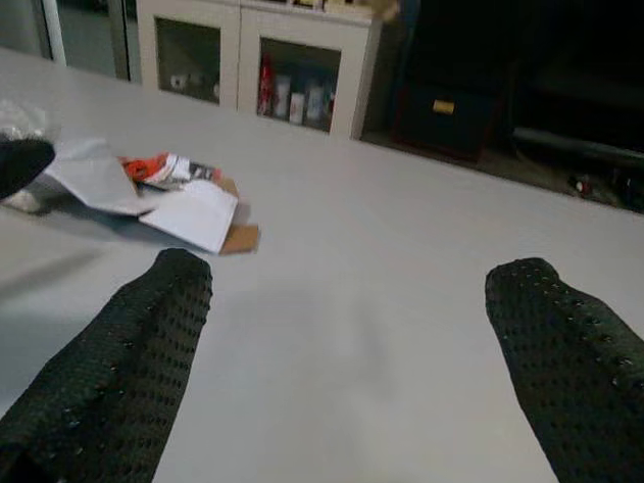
Q1. The spot at (21, 159) vs the spot at (42, 193): is the first one nearer the camera?
A1. yes

Q2. The spot at (315, 398) vs the spot at (188, 325): is the first one nearer the camera?
A2. no

Q3. The spot at (342, 371) vs the spot at (204, 196): is the first one nearer the camera?
A3. yes

Q4. From the camera, how far is the spot at (130, 332)? [mm] Use a full sentence.
A4. The spot at (130, 332) sits 66mm from the camera.

Q5. So how far is the spot at (42, 193) from the spot at (315, 398)? [mm] Use a full sentence.
A5. The spot at (42, 193) and the spot at (315, 398) sit about 287mm from each other.

Q6. Determine the distance from the spot at (130, 332) to the spot at (188, 325). [mm] Use a full sentence.
A6. From the spot at (130, 332) to the spot at (188, 325) it is 20mm.

